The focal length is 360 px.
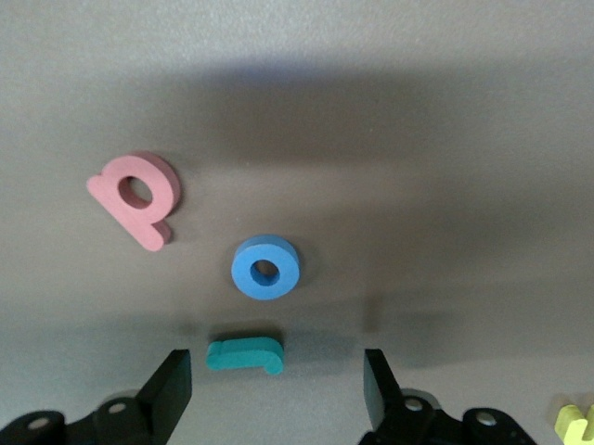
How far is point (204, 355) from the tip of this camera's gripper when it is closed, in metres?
0.033

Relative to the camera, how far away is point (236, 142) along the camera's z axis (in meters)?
0.121

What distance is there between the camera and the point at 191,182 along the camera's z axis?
0.414 ft

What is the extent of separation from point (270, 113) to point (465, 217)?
80mm

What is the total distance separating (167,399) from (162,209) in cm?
6.8

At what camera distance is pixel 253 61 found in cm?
11.0

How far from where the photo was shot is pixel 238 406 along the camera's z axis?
0.174 metres

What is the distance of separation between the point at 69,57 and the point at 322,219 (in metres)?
0.096

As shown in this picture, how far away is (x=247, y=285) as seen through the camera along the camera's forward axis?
5.39 inches

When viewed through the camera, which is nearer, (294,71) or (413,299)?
(294,71)

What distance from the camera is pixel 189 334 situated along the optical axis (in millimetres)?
155

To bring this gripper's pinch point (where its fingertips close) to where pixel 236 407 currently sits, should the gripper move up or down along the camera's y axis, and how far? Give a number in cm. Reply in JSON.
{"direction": "down", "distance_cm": 2.6}

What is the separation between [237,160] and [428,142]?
0.214ft

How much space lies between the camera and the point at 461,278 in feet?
0.472

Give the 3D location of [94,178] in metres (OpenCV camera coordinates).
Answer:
(-0.068, -0.016, 0.118)

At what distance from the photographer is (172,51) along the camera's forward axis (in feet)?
0.356

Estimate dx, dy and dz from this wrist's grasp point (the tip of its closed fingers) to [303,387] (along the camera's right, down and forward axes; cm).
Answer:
(1.2, 1.4, 0.5)

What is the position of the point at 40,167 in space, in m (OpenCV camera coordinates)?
(-0.090, -0.021, 0.123)

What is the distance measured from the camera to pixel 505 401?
0.174 m

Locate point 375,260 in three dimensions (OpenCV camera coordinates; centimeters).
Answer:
(2.9, 1.3, 14.0)

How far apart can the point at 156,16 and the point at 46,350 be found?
5.77 inches

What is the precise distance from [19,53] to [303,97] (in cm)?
8.7

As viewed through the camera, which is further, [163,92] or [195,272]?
[195,272]

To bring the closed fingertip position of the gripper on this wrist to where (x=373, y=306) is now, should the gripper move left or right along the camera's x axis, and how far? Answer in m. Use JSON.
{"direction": "right", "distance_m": 0.041}

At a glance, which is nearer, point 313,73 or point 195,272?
point 313,73
